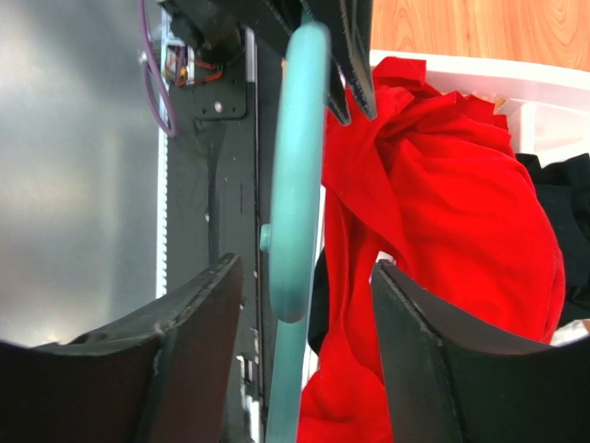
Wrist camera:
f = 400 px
How far away from the viewer does the spot at [334, 379] sit? I need it in centimetres. 29 centimeters
In this photo, does the black garment @ [579, 231] lie less than 75 centimeters from the point the shot was taken from? yes
Estimate the distance that separates the spot at [582, 171] and the black garment @ [579, 231]. I need it in centimetres. 6 centimeters
